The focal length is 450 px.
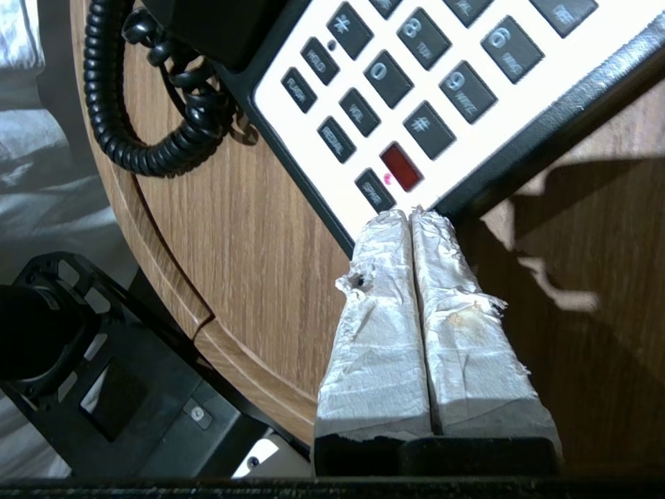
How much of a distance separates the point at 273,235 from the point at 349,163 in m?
0.075

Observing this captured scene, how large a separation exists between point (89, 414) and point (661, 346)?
18.89 inches

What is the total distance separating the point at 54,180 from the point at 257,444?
33.3 centimetres

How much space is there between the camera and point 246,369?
22.1cm

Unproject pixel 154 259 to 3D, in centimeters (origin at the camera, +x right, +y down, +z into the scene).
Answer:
(-9.3, 0.5, 24.5)

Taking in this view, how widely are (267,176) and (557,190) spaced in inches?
4.93

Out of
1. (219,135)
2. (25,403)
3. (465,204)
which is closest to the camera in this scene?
(465,204)

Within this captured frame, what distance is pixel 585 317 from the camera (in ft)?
0.489

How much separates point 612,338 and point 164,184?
0.221m

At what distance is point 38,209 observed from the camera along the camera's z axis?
0.491 m

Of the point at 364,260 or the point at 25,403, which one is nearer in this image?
the point at 364,260

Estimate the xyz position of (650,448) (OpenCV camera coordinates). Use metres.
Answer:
(0.110, 0.069, 0.143)

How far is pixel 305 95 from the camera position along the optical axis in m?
0.153

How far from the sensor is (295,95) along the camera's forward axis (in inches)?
6.12

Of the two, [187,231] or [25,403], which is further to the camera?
[25,403]

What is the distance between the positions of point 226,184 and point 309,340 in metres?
0.086

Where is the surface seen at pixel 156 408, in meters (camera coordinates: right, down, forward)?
(-0.161, 0.147, 0.424)

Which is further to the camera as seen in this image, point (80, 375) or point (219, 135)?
point (80, 375)

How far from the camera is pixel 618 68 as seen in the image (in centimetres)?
9.9

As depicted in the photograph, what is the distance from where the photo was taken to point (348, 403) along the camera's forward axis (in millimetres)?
73

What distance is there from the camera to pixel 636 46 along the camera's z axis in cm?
9.6

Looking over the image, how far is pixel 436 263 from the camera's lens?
0.098 m

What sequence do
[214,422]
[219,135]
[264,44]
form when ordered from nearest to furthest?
[264,44], [219,135], [214,422]
